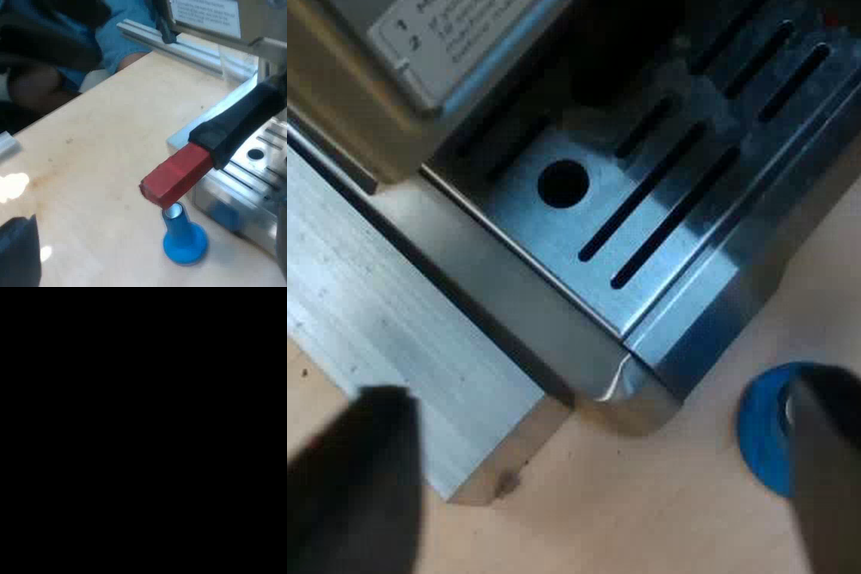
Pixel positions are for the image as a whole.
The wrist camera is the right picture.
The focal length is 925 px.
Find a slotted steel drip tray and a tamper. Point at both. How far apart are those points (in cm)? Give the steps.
Slotted steel drip tray: at (691, 337), depth ≈ 32.2 cm
Tamper: at (763, 423), depth ≈ 33.6 cm
Gap in the image plane ≈ 4.2 cm
Depth gap = 33.6 - 32.2 = 1.4 cm
Distance = sqrt(gap in the image plane^2 + depth gap^2) = sqrt(4.2^2 + 1.4^2) = 4.4 cm
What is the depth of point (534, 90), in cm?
34.8
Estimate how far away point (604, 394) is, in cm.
31.6
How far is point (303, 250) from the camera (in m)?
0.354
